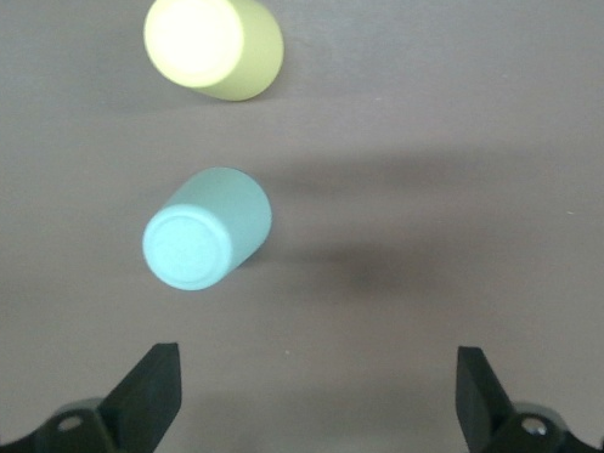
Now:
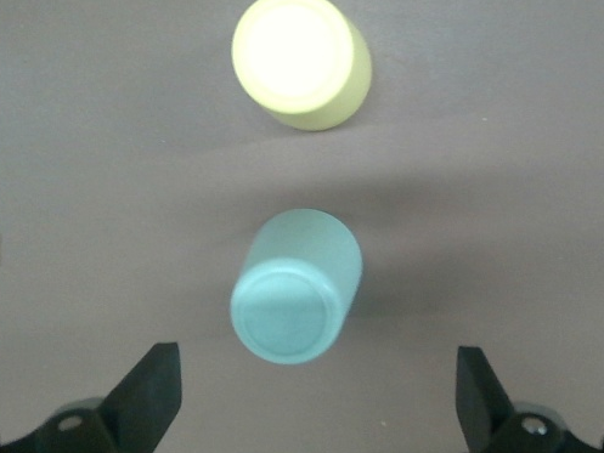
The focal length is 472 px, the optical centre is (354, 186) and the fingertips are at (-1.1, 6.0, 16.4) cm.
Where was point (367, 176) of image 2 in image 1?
[278, 143]
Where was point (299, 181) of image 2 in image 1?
[220, 143]
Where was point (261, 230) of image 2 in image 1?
[186, 183]
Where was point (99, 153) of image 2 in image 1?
[47, 110]
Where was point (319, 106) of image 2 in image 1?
[216, 81]
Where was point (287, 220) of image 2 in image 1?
[206, 176]
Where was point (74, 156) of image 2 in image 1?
[26, 111]
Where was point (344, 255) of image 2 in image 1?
[249, 209]
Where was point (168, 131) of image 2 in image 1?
[107, 94]
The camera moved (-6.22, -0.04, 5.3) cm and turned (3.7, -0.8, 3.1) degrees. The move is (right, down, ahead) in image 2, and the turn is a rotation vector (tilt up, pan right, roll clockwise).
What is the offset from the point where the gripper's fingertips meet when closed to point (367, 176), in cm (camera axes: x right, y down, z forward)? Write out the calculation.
Match in image 1: (278, 143)
Lens distortion: small
With the camera's turn undone = (278, 143) rotated by (-3.7, 0.8, -3.1) degrees = (284, 178)
Disparity in x = 284 − 367 = -83 px
Pixels from centre = 284 − 354 = -70 px
Depth = (focal length × move right − pixels from centre × move ahead) / disparity = (472 × (-6.22) − (-70) × 5.3) / (-83) = (-2935.84 − (-371)) / (-83) = -2564.84 / (-83) = 30.9 cm
Right of the camera = (x − centre x) × depth / focal length = (367 − 354) × 30.9 / 472 = 0.9 cm
Down from the camera = (y − centre y) × depth / focal length = (176 − 186) × 30.9 / 472 = -0.7 cm
Offset = (right, down, depth) − fingertips = (0.9, -0.7, 30.9) − (-1.1, 6.0, 16.4) = (2.0, -6.7, 14.5) cm
Between the fingers? no
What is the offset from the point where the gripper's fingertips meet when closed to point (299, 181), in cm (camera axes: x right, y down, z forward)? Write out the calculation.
Match in image 1: (220, 143)
Lens distortion: small
With the camera's turn undone = (220, 143) rotated by (-3.7, 0.8, -3.1) degrees = (226, 181)
Disparity in x = 226 − 299 = -73 px
Pixels from centre = 226 − 354 = -128 px
Depth = (focal length × move right − pixels from centre × move ahead) / disparity = (472 × (-6.22) − (-128) × 5.3) / (-73) = (-2935.84 − (-678.4)) / (-73) = -2257.44 / (-73) = 30.9 cm
Right of the camera = (x − centre x) × depth / focal length = (299 − 354) × 30.9 / 472 = -3.6 cm
Down from the camera = (y − centre y) × depth / focal length = (181 − 186) × 30.9 / 472 = -0.3 cm
Offset = (right, down, depth) − fingertips = (-3.6, -0.3, 30.9) − (-1.1, 6.0, 16.4) = (-2.5, -6.3, 14.5) cm
Between the fingers? no
